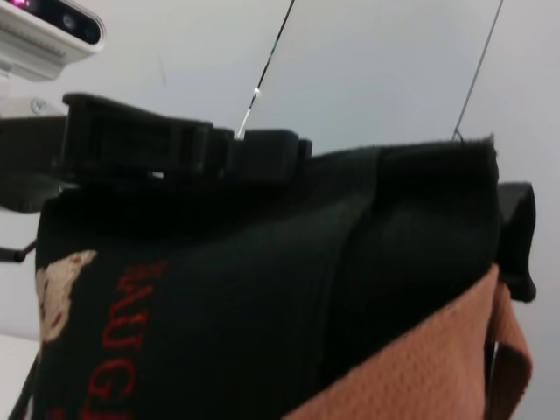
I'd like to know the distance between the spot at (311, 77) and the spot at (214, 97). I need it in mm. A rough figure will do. 166
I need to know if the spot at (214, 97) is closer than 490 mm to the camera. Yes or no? No.
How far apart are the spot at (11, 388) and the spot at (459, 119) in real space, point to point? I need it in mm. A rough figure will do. 589
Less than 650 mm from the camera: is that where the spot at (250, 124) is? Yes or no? No.
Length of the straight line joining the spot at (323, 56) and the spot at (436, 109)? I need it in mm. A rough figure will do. 250
